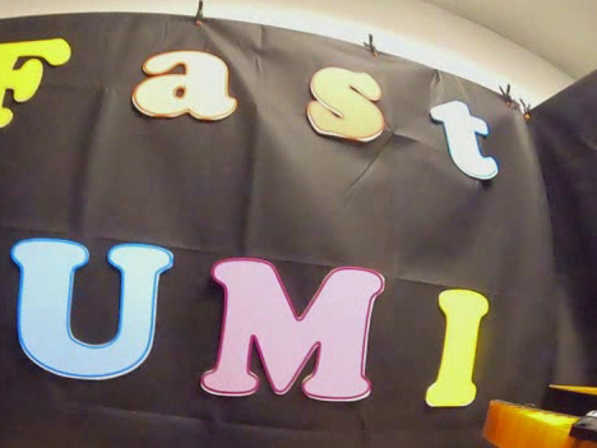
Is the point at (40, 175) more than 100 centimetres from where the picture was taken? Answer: no
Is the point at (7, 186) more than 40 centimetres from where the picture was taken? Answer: yes
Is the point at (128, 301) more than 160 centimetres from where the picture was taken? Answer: no
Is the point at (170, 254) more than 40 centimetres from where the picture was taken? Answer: yes
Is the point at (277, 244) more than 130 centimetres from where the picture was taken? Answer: no
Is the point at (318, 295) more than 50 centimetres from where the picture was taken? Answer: yes
